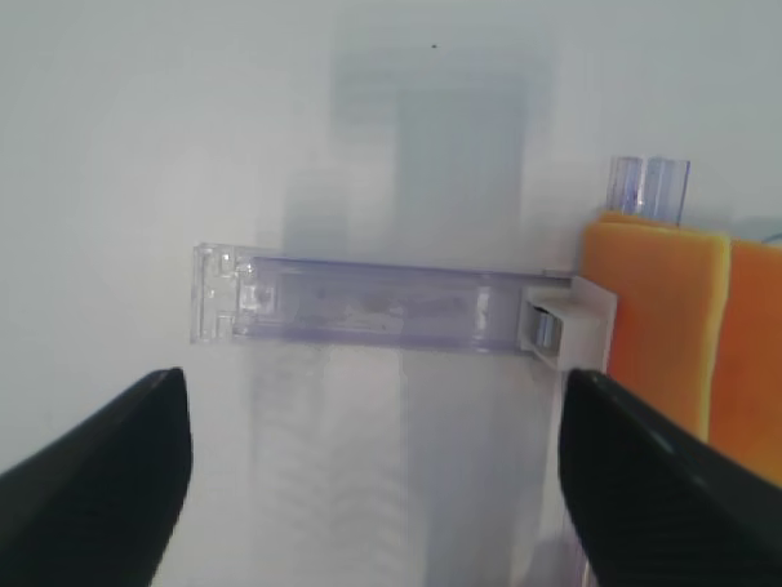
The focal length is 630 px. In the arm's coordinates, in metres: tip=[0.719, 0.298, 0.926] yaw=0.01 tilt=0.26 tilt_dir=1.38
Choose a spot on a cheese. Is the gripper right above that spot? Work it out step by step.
Cheese: at (658, 318)
Where the gripper would land: (352, 277)
Gap right in the picture: about 0.089 m
Gap up in the picture: about -0.001 m
Picture right, in the arm's axes = (cos(yaw), sin(yaw)) = (cos(0.01), sin(0.01)) = (1.000, 0.010)
Picture up, in the arm's axes = (-sin(yaw), cos(yaw)) = (-0.010, 1.000)
Move = gap right * picture right + gap up * picture up = 0.089 * (1.000, 0.010) + (-0.001) * (-0.010, 1.000) = (0.089, 0.000) m
Goal = tip + move = (0.719, 0.298) + (0.089, 0.000) = (0.808, 0.298) m
Distance to move = sqrt(0.089^2 + 0.000^2) = 0.089 m
Lined up (within 0.02 m)? 0.089 >= 0.02, so no
